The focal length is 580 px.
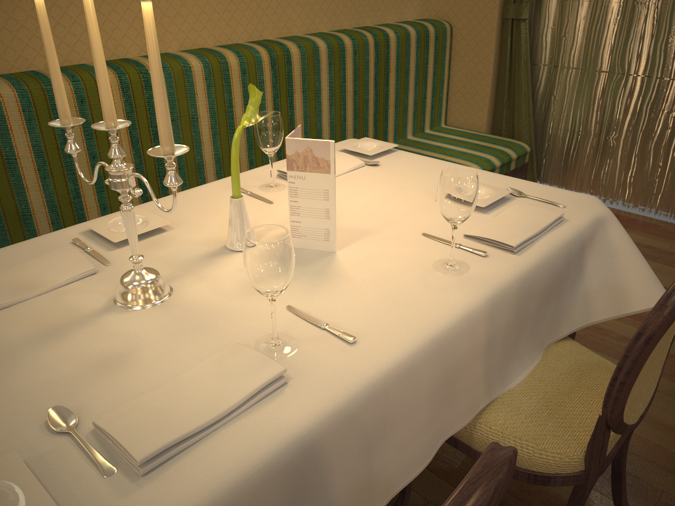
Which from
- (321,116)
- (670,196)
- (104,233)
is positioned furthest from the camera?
(670,196)

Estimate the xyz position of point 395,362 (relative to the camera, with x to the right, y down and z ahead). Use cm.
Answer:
(10, 19, 104)

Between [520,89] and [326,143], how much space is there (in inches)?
106

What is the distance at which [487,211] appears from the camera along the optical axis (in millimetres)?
1620

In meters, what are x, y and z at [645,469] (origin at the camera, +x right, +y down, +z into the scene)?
(0.93, 0.65, 1.76)

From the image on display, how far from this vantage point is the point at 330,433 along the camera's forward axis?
927 mm

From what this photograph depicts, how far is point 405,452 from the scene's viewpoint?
43.0 inches

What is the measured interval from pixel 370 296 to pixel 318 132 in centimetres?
204

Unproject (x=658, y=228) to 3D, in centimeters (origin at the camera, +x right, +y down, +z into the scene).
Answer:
(181, -14, 330)

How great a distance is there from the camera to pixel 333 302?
1.20m

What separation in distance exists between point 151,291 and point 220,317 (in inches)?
6.4

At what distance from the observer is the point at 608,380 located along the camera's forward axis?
1.39m

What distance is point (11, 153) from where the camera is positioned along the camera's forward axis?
2034mm

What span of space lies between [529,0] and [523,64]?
36 centimetres

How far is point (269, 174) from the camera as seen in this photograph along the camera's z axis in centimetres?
191

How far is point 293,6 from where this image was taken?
297 centimetres

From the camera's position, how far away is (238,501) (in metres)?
0.81

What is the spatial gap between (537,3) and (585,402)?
294 centimetres

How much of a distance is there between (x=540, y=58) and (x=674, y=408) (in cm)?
238

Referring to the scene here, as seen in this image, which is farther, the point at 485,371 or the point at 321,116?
the point at 321,116

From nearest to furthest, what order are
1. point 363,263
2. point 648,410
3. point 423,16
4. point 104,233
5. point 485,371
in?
point 485,371 → point 363,263 → point 104,233 → point 648,410 → point 423,16

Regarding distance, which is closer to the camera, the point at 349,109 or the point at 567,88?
the point at 349,109

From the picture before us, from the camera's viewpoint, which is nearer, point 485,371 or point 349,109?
point 485,371
